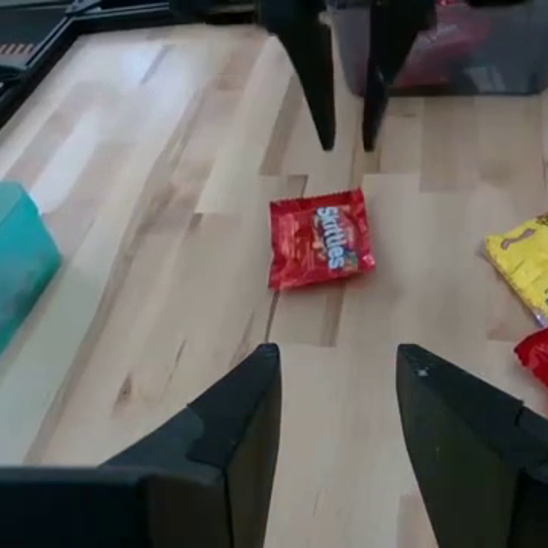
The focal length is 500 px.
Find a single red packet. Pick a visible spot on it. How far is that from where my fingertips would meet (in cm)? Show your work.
Where the fingertips would meet: pixel (341, 364), depth ≈ 11.0 cm
Single red packet: pixel (320, 239), depth ≈ 33.5 cm
Forward = object depth - fingertip depth = 33.5 - 11.0 = 22.5 cm
Right of the fingertips ≈ 0.7 cm
Down from the fingertips ≈ -4.5 cm
Straight-line distance = sqrt(forward^2 + right^2 + down^2) = sqrt(22.5^2 + 0.7^2 + (-4.5)^2) = 23.0 cm
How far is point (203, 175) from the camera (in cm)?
42.4
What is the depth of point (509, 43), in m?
0.382
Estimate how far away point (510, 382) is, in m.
0.268
